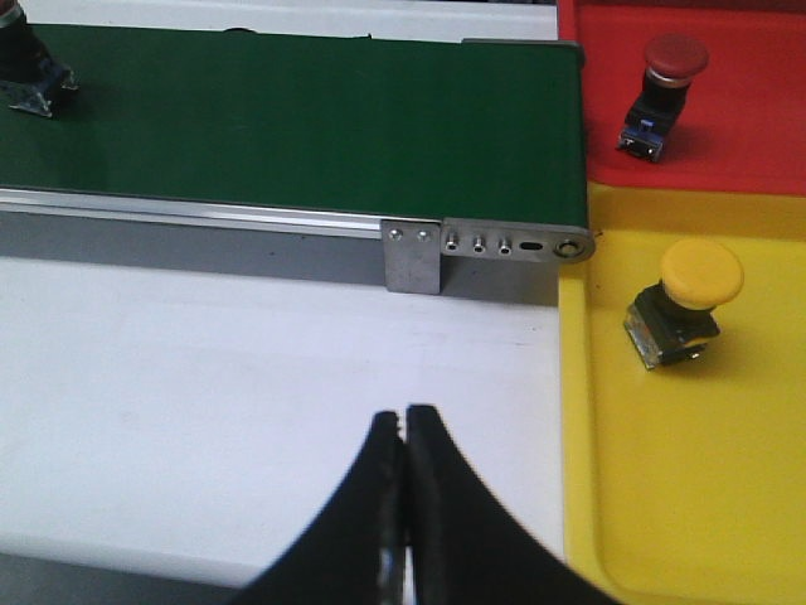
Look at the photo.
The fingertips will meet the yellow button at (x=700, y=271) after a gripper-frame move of 13.9cm right, 2.6cm down and 18.3cm forward.
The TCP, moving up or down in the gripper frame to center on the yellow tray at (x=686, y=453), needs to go 12.3cm down.
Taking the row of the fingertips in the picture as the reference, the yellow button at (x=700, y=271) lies above it.
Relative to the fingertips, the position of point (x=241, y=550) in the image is lower.
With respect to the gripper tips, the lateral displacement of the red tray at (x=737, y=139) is 23.6cm right.
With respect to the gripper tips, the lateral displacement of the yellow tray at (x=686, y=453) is 14.5cm right.
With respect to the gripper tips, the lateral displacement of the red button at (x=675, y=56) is 16.3cm right.
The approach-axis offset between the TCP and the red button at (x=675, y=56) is 31.0cm.
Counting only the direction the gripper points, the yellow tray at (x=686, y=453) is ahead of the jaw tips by 17.7cm.
